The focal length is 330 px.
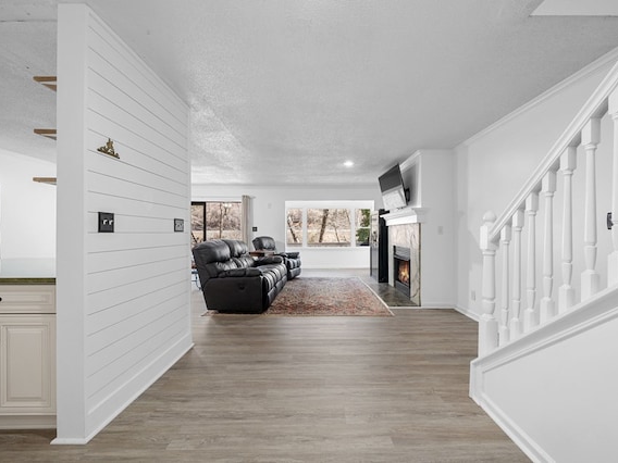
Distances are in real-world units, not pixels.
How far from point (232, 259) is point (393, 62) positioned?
4.06m

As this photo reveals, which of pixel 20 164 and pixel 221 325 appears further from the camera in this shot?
pixel 20 164

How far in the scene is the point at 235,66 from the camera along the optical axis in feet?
8.24

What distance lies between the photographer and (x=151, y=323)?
2574 millimetres

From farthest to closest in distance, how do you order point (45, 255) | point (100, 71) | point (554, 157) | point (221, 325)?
point (45, 255)
point (221, 325)
point (100, 71)
point (554, 157)

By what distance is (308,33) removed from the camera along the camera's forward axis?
2.07 metres

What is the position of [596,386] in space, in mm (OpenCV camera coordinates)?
(1132, 609, 1255)

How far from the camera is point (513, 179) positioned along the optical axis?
3460 millimetres

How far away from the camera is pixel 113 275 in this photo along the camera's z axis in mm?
2098

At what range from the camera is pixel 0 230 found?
5.27 meters

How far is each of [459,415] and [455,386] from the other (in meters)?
0.40

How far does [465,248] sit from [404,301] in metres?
1.32

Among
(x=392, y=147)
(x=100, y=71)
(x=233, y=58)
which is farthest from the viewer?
(x=392, y=147)

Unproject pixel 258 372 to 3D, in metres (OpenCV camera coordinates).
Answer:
(-0.41, 1.14, 2.68)

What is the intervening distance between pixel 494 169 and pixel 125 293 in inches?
155

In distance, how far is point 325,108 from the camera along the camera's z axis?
10.9 feet

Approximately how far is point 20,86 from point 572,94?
186 inches

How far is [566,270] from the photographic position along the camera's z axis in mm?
1441

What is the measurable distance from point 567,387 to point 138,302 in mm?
2544

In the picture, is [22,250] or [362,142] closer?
[362,142]

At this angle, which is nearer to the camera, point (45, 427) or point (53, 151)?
point (45, 427)

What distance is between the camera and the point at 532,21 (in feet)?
6.27

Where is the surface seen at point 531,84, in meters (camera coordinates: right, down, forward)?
(1.89, -1.25, 2.73)
